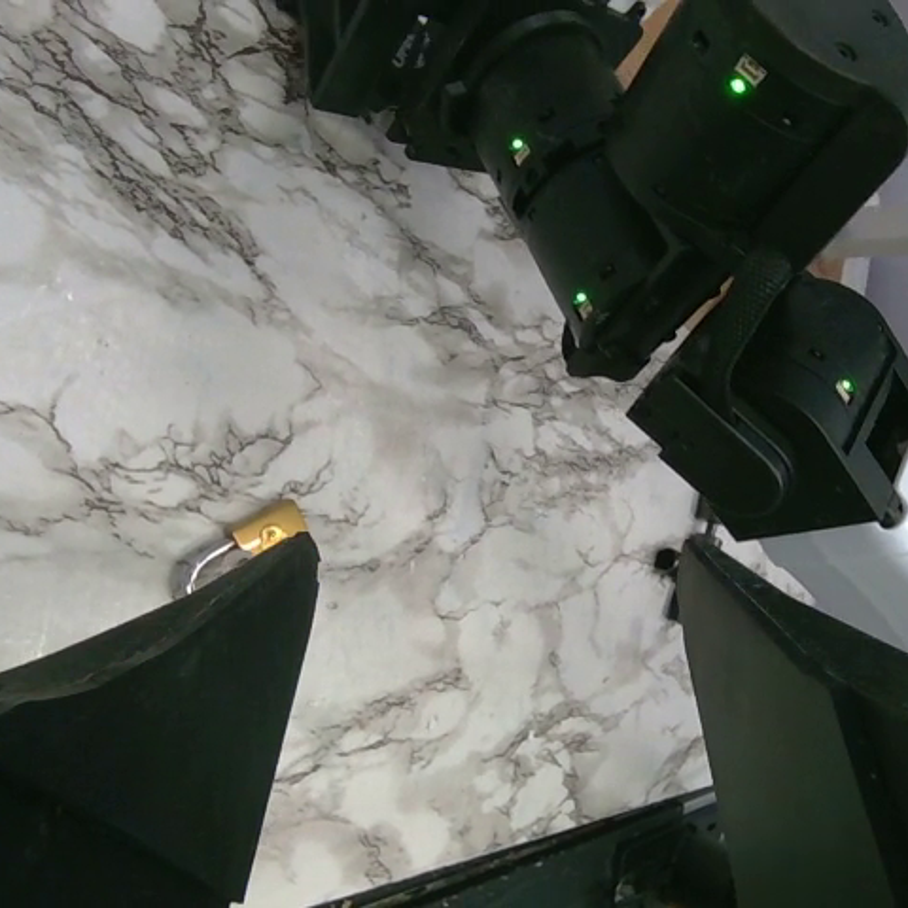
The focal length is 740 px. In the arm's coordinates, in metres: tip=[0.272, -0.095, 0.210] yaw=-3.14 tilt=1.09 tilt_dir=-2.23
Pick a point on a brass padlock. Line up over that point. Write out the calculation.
Brass padlock: pixel (282, 519)
Spot straight below the gripper: (115, 480)
Gap right in the image: about 0.063 m
Gap up in the image: about -0.022 m
Image right, in the arm's axes = (cos(yaw), sin(yaw)) = (cos(-3.14), sin(-3.14)) = (-1.000, -0.002)
Image up, in the arm's axes = (-sin(yaw), cos(yaw)) = (0.002, -1.000)
Move = gap right * image right + gap up * image up = 0.063 * (-1.000, -0.002) + (-0.022) * (0.002, -1.000) = (-0.063, 0.022) m
Goal = tip + move = (0.272, -0.095) + (-0.063, 0.022) = (0.209, -0.073) m
Length of the move = sqrt((-0.063)^2 + 0.022^2) = 0.067 m
Lined up before moving (within 0.02 m)? 0.067 >= 0.02, so no
